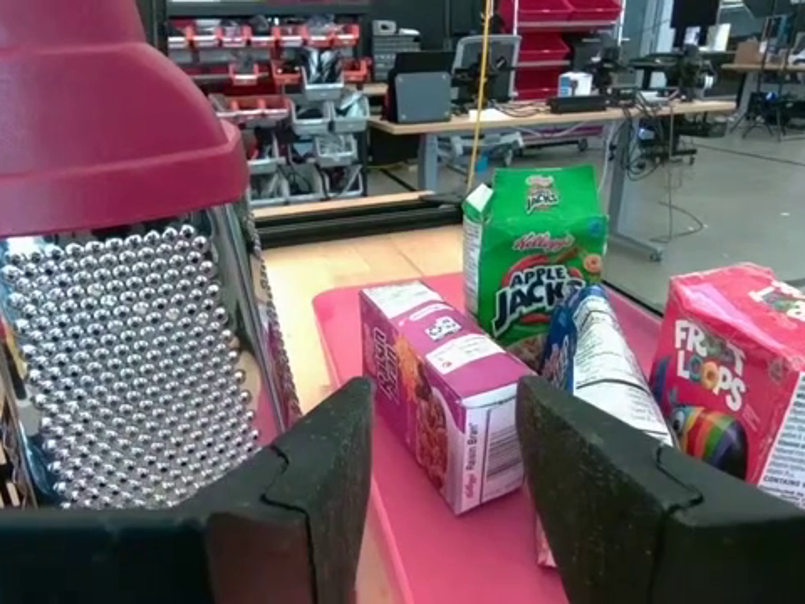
Q1. Give the straight-line distance between the red pouch and the tool tip. In metres, please. Format: JSON
A1. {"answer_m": 0.131}

Q2. What's the straight-line gap from fingertip to the pink box seen at x=441, y=390, in metres? Format: JSON
A2. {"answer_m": 0.139}

Q3. Gripper needs to go left or right to reach the green box seen at x=537, y=244? Format: JSON
A3. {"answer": "right"}

Q4. How far ahead of the fingertips, along the gripper's axis, is the green box seen at x=537, y=244, in metres? Format: JSON
A4. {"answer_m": 0.213}

